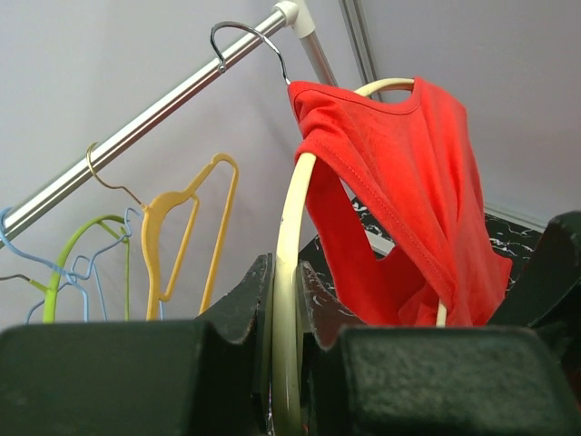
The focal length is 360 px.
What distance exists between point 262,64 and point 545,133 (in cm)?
51.4

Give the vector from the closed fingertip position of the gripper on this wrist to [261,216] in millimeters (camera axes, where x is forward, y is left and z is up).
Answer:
(638, 64, 30)

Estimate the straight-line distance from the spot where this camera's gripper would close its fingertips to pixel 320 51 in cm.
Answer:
36.3

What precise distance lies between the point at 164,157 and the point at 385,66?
19.70 inches

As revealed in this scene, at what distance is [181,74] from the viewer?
1.893ft

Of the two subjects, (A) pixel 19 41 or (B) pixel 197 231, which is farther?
(B) pixel 197 231

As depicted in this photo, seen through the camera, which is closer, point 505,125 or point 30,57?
point 30,57

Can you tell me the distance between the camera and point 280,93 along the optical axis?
69.8cm

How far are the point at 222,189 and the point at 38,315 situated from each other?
378 mm

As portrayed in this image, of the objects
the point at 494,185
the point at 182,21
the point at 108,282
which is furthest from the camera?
the point at 494,185

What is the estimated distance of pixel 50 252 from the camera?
55.5 cm

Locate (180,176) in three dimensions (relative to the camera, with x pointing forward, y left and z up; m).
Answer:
(0.639, 0.202, 0.081)

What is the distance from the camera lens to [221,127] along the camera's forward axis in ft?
2.13

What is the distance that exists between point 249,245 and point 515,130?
573 mm

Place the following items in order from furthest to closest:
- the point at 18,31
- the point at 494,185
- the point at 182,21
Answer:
the point at 494,185 → the point at 182,21 → the point at 18,31

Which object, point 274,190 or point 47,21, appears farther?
point 274,190

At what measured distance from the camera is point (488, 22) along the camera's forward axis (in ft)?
1.80

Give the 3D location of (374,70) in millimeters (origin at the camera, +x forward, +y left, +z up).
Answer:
(786, -184, 337)

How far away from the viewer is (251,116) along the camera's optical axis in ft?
2.23

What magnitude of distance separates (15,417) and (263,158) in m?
0.72

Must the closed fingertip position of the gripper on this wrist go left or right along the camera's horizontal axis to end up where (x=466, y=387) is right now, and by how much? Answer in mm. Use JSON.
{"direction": "right", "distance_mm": 17}

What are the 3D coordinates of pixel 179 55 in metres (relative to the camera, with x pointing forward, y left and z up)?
(0.565, 0.181, 0.266)

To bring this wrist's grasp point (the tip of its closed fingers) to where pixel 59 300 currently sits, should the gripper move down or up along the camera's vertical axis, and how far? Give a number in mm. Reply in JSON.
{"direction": "down", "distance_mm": 113}

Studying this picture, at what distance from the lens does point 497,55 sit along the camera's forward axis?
575 mm

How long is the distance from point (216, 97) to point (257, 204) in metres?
0.24

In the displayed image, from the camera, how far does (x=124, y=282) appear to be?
65.0 cm

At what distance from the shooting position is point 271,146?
2.411 ft
